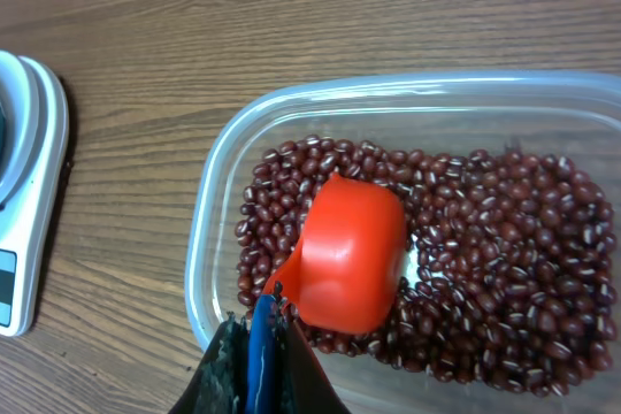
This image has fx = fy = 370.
> What offset, measured in the gripper's frame, separates the fingertips from the bowl @ column 447, row 114? Roughly is fine.
6 cm right, 5 cm up and 6 cm forward
> left/right distance from the fingertips to the scoop
Roughly is fine.
2 cm right
> How far is it, along the gripper's heading, from the fingertips to the scoop? Roughly is fine.
4 cm
